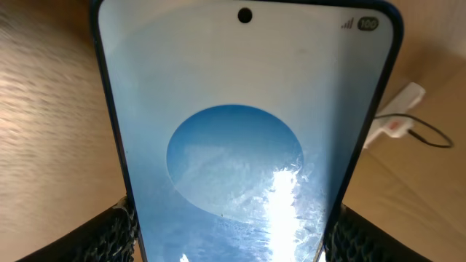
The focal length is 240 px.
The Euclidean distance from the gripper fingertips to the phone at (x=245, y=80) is 5.8cm.
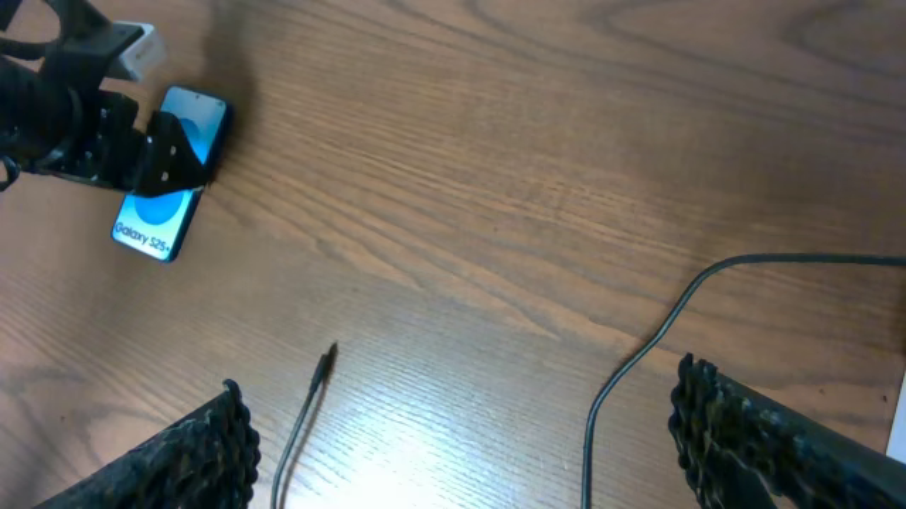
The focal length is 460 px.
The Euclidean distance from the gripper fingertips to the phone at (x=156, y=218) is 41.8cm.
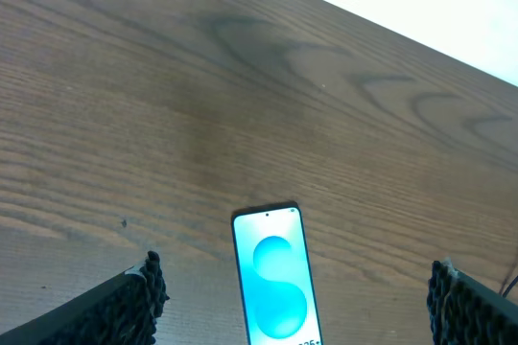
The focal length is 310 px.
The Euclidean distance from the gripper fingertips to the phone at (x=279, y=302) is 23.9cm.
